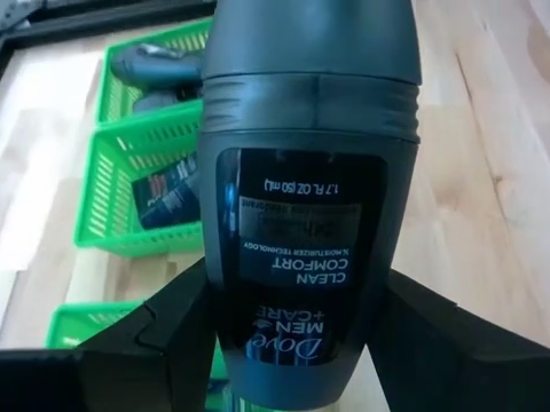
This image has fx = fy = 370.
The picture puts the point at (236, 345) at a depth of 0.087 metres.
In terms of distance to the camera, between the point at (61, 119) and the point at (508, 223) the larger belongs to the point at (61, 119).
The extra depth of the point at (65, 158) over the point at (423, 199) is 0.077 metres.
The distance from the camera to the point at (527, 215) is 0.285 metres.
